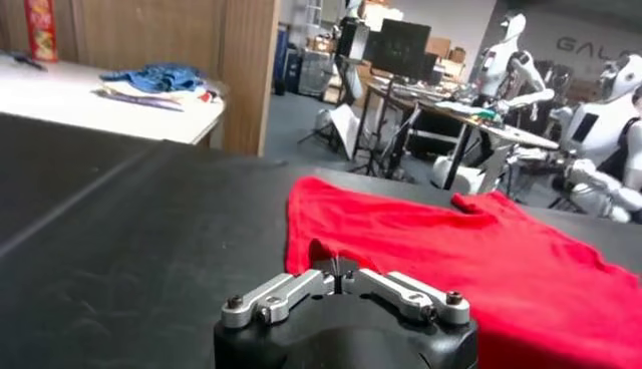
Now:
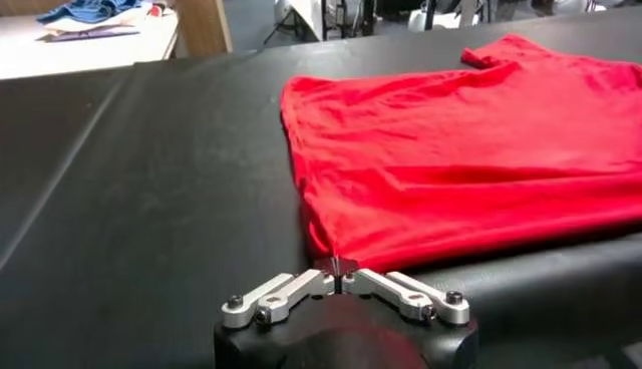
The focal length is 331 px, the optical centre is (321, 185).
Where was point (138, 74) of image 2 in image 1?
[162, 151]
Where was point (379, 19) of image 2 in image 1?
[407, 153]
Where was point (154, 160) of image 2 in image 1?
[125, 258]
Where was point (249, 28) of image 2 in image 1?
[288, 127]
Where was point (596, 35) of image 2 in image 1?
[627, 245]
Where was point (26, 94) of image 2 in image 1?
[45, 140]
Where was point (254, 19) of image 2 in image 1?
[295, 121]
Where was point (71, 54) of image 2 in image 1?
[112, 113]
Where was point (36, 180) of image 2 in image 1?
out of view
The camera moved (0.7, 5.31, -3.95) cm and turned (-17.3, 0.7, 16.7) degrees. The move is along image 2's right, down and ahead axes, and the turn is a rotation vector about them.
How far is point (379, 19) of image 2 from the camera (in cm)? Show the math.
In image 1: (407, 153)
Lens distortion: small
Without the rotation = (407, 153) rotated by (17.3, -0.7, -16.7) degrees = (381, 21)
Shift in x = 381 - 379 = 2 px, too small to triangulate
Depth ~ 361.9 cm
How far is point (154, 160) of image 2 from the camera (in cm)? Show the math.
In image 1: (125, 258)
Lens distortion: small
Without the rotation = (125, 258) rotated by (17.3, -0.7, -16.7) degrees = (142, 210)
Shift in y = 210 - 160 = 50 px
Pixels from centre = 210 - 185 = 25 px
Depth = (focal length * move down - pixels from centre * move ahead) / shift = (331 * 5.31 - 25 * (-3.95)) / 50 = (1757.61 - (-98.75)) / 50 = 1856.36 / 50 = 37.1 cm
